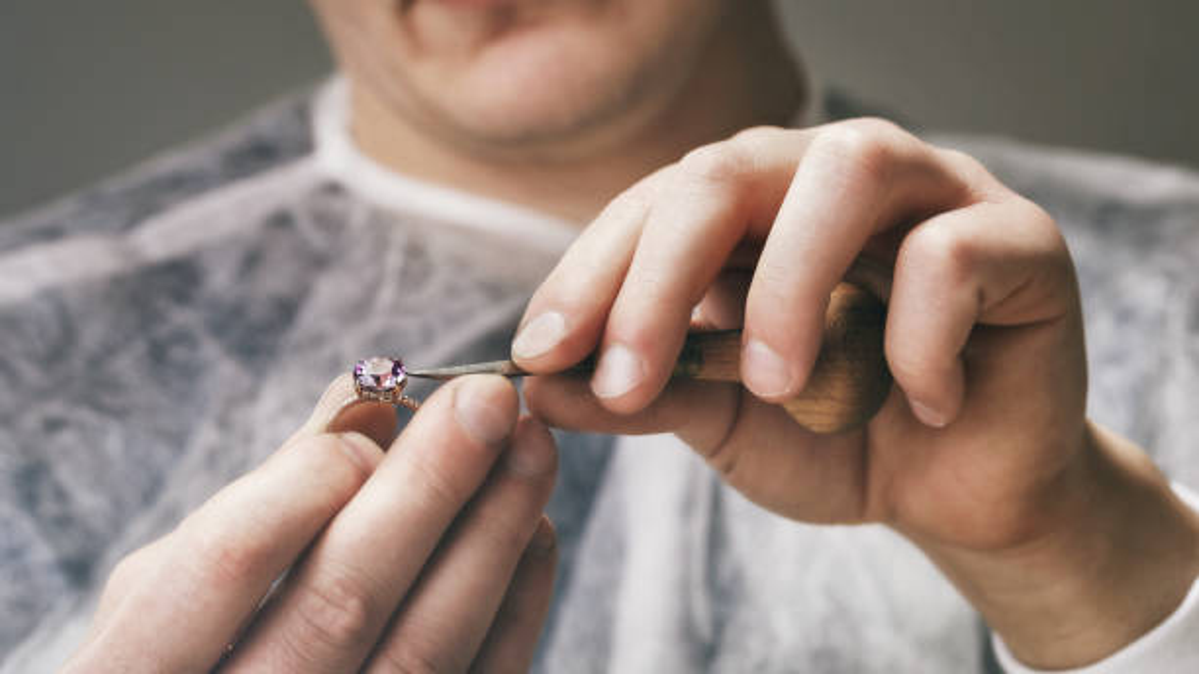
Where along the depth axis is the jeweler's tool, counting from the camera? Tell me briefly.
Roughly 31.0 centimeters.
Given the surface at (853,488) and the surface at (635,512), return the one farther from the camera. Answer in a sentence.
The surface at (635,512) sits farther back.
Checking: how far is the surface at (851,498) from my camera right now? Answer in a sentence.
The surface at (851,498) sits about 35.7 centimeters away.
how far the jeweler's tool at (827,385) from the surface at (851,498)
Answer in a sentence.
My estimate is 5.6 centimeters.
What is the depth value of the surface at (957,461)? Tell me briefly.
Maybe 34.1 centimeters.
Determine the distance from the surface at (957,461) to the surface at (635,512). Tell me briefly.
12.1 centimeters or so.
